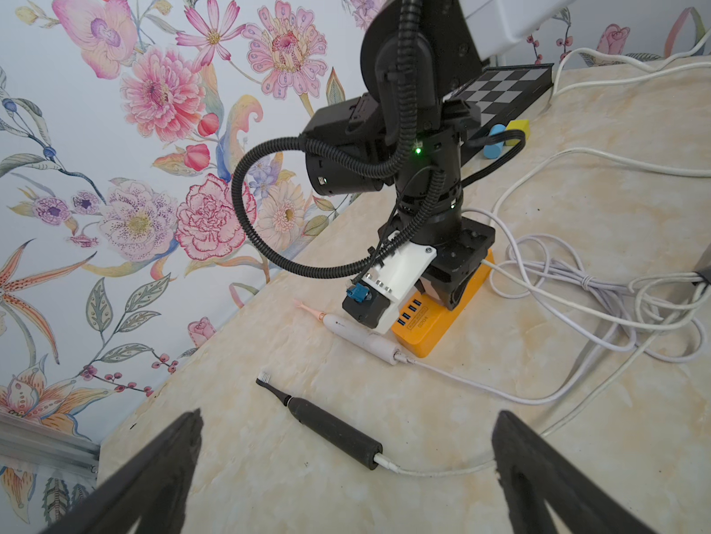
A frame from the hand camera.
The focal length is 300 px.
Query: Give me the range from the camera to point 122,429. Measure in mm.
Result: 521
Query: Report the depth value at point 165,446. Measure in mm.
Result: 79
Query: Which is at a greater distance from the camera, point 340,414 or point 216,303?
Result: point 216,303
Query: Tell me the distance from the viewpoint to point 4,24. Measure in mm.
Result: 335
Query: Find the distance between point 32,470 and the camera. Measure in mm.
Result: 478
